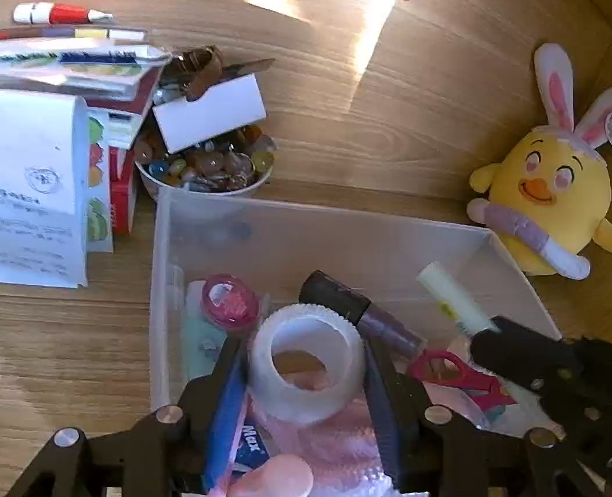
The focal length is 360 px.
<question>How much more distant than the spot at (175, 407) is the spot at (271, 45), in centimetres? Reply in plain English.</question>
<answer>by 18.1 cm</answer>
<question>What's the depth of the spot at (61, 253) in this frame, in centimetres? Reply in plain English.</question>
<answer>About 17.6 cm from the camera.</answer>
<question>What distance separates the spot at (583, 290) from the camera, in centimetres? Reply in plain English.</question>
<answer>Estimated at 36.8 cm.</answer>
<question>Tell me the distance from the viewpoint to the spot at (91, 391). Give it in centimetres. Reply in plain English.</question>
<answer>15.9 cm, roughly.</answer>
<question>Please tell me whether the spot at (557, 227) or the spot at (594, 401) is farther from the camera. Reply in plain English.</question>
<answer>The spot at (557, 227) is farther.</answer>
